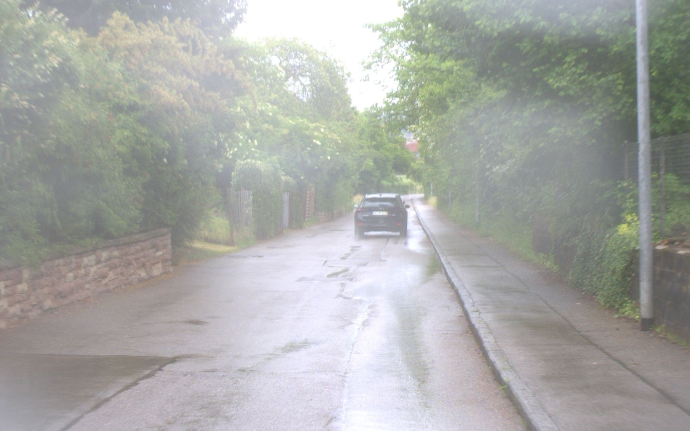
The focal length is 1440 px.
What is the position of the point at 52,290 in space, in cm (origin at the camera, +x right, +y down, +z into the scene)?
(-348, 88, 1718)

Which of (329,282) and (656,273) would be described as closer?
(656,273)

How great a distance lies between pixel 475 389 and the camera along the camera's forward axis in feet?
37.8

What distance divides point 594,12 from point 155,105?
23.8 feet

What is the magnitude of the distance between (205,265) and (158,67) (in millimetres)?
8266

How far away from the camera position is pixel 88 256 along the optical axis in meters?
18.9

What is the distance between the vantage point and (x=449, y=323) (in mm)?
17694

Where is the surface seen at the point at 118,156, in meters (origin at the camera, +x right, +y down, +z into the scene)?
(-3.09, -0.80, 19.74)

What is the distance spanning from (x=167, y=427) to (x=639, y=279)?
768 cm

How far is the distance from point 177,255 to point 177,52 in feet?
14.3

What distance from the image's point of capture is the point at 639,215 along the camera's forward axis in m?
16.8

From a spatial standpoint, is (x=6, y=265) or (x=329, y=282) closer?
(x=6, y=265)

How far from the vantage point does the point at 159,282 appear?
2351 cm

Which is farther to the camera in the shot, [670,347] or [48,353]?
[48,353]

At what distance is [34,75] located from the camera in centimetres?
1500

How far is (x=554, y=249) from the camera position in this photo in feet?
86.5

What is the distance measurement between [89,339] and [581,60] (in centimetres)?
686

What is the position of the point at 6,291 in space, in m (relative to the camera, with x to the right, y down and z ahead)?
(-3.59, 0.81, 15.35)

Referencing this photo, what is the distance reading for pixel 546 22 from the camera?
17.9 meters

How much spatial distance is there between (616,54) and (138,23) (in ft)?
27.7

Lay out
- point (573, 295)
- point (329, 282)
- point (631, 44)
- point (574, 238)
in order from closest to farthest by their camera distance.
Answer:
1. point (631, 44)
2. point (573, 295)
3. point (574, 238)
4. point (329, 282)

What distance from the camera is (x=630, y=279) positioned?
52.6 feet

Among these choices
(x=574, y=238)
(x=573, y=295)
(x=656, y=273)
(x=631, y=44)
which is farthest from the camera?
(x=574, y=238)
